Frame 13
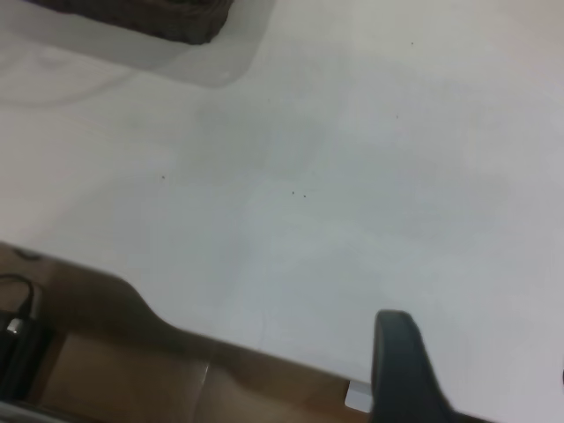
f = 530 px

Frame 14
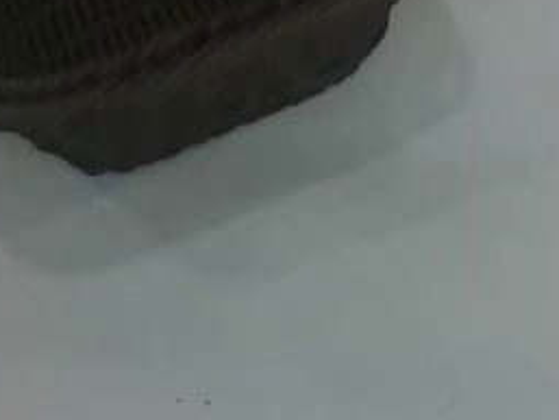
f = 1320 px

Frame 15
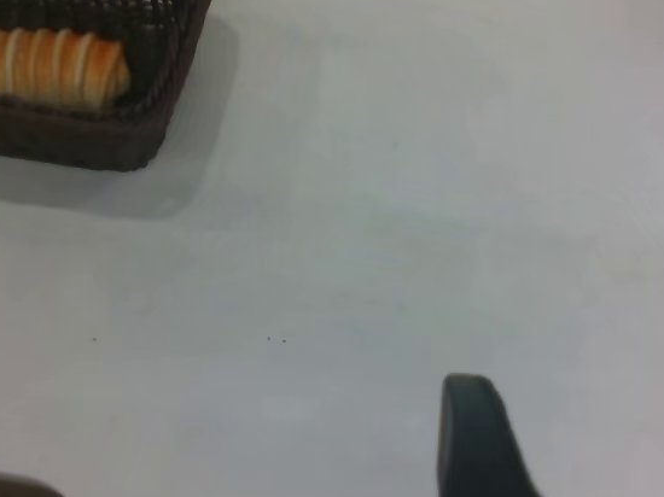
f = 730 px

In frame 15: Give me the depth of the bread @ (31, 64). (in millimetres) 499
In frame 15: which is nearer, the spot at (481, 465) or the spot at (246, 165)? spot at (481, 465)
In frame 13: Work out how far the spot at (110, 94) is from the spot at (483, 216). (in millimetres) 328
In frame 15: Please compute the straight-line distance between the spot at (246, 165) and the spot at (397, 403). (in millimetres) 202
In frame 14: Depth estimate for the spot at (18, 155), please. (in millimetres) 511
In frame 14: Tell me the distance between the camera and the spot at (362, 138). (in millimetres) 515
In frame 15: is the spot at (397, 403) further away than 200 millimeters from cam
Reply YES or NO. YES
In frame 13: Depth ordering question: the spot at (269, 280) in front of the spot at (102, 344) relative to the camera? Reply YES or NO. YES
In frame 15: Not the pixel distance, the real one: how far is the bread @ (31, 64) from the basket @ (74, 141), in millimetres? 78
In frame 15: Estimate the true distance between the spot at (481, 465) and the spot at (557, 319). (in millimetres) 402
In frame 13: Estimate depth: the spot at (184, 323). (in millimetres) 405
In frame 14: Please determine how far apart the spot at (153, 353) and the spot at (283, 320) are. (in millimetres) 48
